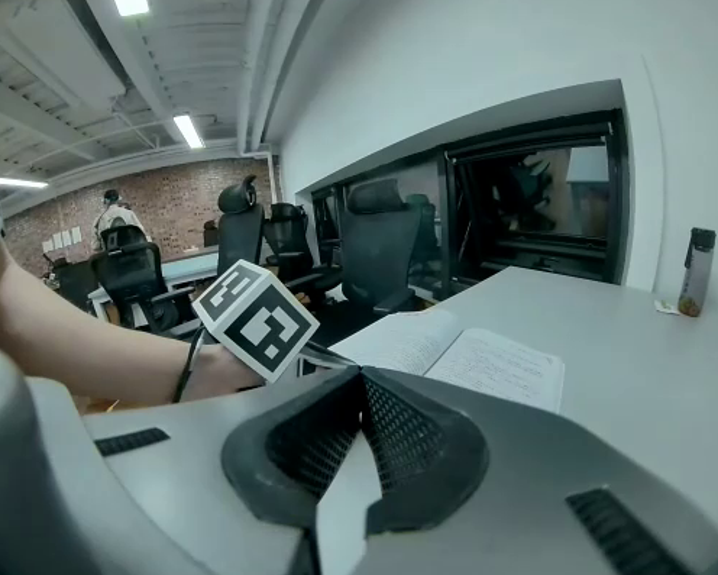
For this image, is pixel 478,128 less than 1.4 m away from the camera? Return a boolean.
true
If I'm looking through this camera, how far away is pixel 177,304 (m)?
about 1.15 m
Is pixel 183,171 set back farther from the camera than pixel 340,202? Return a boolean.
true
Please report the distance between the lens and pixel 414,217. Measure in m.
about 1.00 m
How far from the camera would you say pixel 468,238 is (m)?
about 1.32 m
